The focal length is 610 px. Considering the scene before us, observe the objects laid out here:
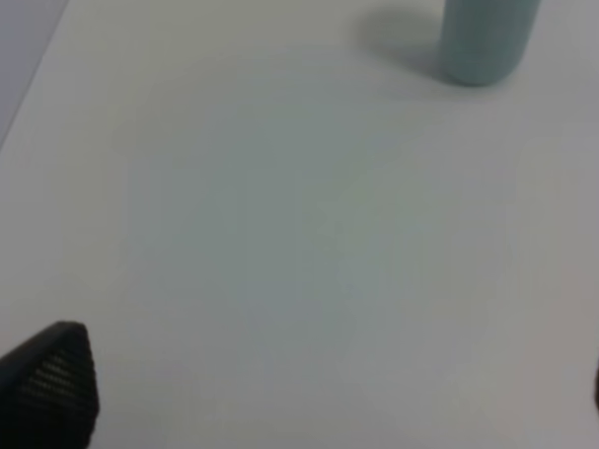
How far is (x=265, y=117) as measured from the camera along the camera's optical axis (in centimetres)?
46.5

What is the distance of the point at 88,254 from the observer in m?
0.40

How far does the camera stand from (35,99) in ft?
1.64

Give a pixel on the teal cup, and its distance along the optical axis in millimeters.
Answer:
(490, 26), 418 millimeters

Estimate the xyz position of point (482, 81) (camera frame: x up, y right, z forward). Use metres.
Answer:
(0.106, 0.136, 0.458)

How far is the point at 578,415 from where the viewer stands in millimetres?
311

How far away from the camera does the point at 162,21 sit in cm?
55.3

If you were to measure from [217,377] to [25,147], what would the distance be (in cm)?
24.8

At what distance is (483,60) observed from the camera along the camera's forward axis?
0.44 metres

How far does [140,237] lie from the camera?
402mm

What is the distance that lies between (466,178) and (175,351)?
21.6 centimetres

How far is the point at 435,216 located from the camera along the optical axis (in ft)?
1.29

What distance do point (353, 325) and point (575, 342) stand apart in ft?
0.39

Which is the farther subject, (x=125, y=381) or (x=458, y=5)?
(x=458, y=5)

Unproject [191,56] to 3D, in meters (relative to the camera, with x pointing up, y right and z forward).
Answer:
(0.142, -0.091, 0.519)

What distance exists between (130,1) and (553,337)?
0.47 metres

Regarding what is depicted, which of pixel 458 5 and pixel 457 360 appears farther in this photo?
pixel 458 5
